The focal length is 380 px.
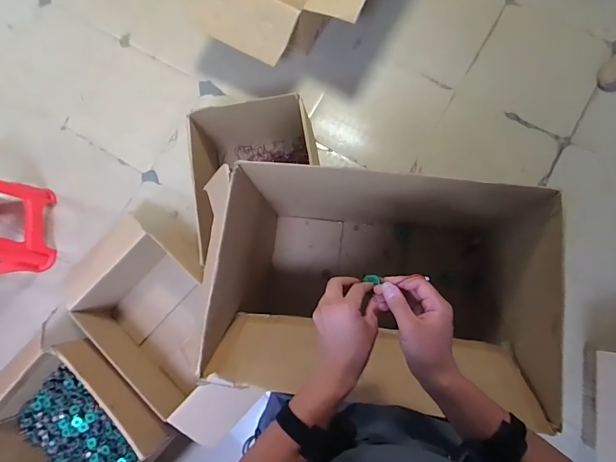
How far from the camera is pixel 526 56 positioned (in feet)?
5.19

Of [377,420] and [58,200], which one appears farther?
[58,200]

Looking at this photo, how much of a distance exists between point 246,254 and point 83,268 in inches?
36.12

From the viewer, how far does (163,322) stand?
1.59 meters

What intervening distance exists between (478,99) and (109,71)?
167.5 centimetres

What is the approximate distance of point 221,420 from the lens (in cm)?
132.1

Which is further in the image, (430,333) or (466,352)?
(466,352)

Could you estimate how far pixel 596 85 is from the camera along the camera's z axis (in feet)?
4.93

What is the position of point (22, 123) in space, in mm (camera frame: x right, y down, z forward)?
(-1396, -524, 1881)

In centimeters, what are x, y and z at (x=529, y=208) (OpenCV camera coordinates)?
(41.0, -4.2, 71.1)

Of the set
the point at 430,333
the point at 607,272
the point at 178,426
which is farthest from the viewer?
the point at 607,272

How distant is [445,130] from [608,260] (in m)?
0.81

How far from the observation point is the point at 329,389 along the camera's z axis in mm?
477

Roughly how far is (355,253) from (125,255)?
2.980ft

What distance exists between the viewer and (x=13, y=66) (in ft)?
6.10

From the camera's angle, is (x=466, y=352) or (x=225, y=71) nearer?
(x=466, y=352)

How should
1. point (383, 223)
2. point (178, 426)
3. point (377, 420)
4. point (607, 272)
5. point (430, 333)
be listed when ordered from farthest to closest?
1. point (607, 272)
2. point (178, 426)
3. point (383, 223)
4. point (377, 420)
5. point (430, 333)

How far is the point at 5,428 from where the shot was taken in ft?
4.62

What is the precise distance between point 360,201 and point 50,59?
5.734 ft

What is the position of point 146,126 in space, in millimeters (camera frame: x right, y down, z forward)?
(-736, -475, 1752)

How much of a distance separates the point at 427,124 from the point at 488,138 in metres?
0.26

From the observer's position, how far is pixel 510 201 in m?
0.75

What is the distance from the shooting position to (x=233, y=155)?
1704 mm
